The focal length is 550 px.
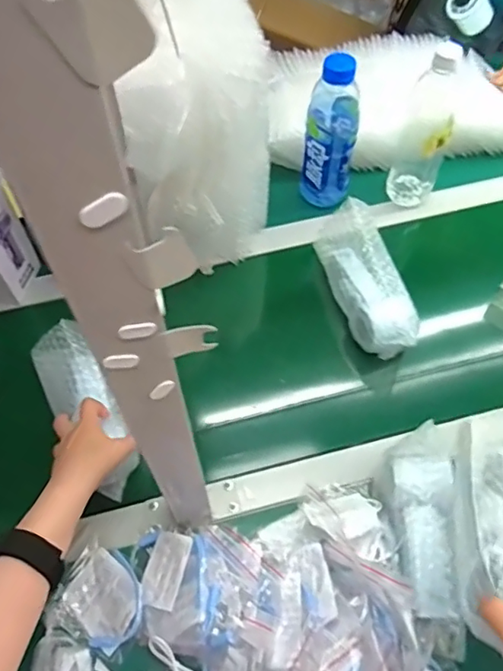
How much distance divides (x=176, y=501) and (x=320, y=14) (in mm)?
1273

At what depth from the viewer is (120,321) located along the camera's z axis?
0.25 meters

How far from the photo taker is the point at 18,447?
3.208ft

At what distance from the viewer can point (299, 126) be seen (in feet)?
2.62

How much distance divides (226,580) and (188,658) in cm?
7.8

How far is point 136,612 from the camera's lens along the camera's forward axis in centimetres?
51.8

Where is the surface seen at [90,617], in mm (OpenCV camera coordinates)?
(-159, 279, 532)

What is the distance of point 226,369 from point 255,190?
1.269 feet

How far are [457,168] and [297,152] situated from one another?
0.898ft

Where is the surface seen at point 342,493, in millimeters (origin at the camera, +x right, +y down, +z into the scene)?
(97, 169, 585)

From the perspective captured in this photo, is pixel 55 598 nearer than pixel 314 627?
No

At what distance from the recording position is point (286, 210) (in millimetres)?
898

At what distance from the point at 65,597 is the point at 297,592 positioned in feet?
0.77

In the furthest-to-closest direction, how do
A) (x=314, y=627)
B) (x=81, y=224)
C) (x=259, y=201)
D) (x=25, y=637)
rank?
(x=259, y=201) > (x=314, y=627) > (x=25, y=637) > (x=81, y=224)

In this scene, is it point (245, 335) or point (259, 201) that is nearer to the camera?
point (259, 201)

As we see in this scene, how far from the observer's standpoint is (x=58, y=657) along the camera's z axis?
1.637 feet

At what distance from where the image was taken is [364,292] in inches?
27.23

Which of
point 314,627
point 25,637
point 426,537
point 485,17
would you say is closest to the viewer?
point 25,637

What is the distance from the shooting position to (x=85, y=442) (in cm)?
52.4

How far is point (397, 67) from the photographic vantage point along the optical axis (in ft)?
2.89

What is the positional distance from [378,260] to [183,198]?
0.26m

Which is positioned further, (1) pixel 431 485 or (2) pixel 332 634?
(1) pixel 431 485

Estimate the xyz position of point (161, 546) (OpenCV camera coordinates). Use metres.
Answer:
(-0.091, 0.214, 0.549)
